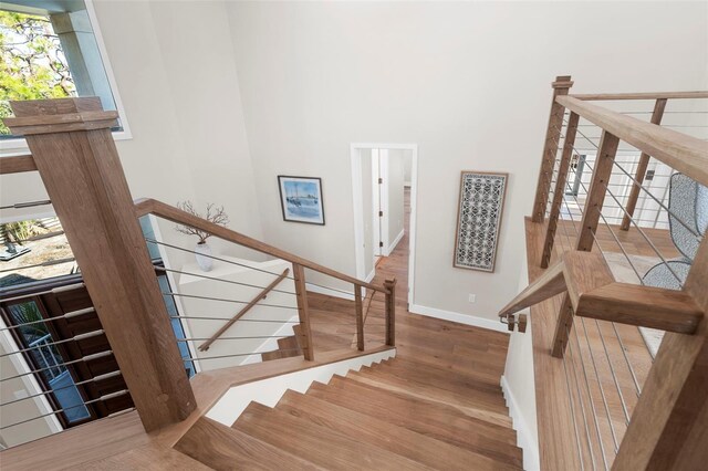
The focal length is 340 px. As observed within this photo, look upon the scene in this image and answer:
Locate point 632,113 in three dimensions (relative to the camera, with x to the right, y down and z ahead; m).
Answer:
(2.45, -1.08, 2.98)

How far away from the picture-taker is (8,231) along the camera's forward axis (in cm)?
279

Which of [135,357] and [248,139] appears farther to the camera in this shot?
[248,139]

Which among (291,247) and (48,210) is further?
(291,247)

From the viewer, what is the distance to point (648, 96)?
2.15m

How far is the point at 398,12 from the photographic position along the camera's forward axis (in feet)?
11.0

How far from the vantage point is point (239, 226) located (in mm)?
4668

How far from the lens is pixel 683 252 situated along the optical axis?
1.22 metres

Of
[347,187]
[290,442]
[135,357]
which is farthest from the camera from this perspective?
[347,187]

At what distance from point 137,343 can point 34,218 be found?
265cm

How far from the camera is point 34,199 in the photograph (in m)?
2.80

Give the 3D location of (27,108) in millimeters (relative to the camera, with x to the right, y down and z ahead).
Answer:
(-765, -297, 792)

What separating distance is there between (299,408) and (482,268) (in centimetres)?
278

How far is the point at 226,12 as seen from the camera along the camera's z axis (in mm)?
3994

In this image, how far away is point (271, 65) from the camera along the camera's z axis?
4070 millimetres

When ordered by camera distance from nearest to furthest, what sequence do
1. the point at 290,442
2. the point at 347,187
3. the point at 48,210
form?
1. the point at 290,442
2. the point at 48,210
3. the point at 347,187

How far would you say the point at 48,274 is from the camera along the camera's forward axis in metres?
3.06

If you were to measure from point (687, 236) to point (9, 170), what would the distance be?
206 centimetres

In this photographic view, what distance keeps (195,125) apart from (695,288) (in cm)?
425

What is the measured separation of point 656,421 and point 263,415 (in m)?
1.61

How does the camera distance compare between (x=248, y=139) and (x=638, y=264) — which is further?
(x=248, y=139)

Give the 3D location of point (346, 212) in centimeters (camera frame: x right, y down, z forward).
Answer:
(-10, -30, 450)

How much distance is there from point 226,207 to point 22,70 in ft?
7.16
